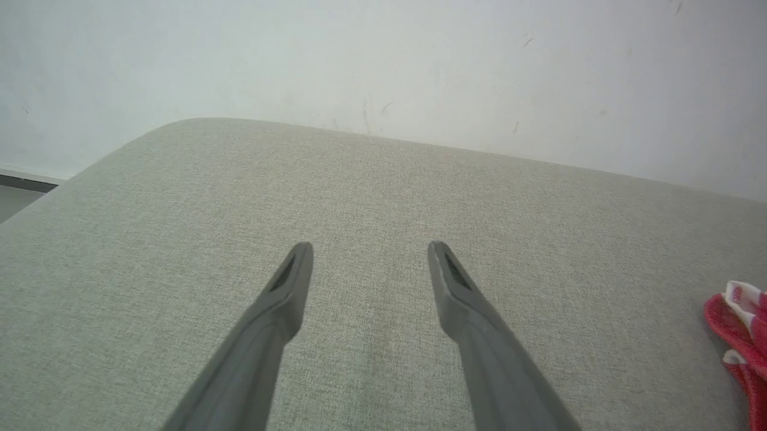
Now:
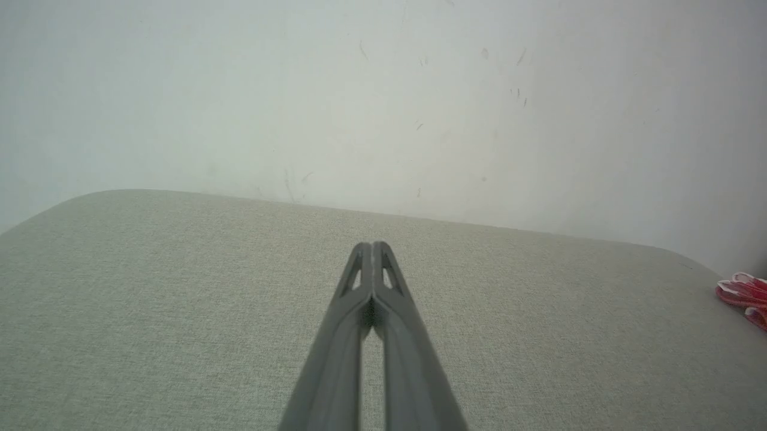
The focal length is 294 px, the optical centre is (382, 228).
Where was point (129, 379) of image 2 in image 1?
[217, 303]
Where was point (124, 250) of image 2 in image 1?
[210, 174]
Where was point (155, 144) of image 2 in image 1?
[235, 72]
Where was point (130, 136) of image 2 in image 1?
[211, 64]
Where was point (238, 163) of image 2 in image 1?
[315, 92]
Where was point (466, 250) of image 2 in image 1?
[582, 197]
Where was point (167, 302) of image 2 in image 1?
[252, 228]
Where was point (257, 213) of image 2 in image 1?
[337, 143]
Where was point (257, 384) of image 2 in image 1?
[346, 324]
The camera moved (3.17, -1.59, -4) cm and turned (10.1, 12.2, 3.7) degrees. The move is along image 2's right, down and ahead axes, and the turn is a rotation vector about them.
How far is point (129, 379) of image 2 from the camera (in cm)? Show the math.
In image 1: (217, 303)
Lens distortion: too large to triangulate
Depth ≈ 18.8 cm
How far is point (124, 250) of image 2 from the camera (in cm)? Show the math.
In image 1: (210, 174)
Lens distortion: too large to triangulate
Depth ≈ 30.1 cm
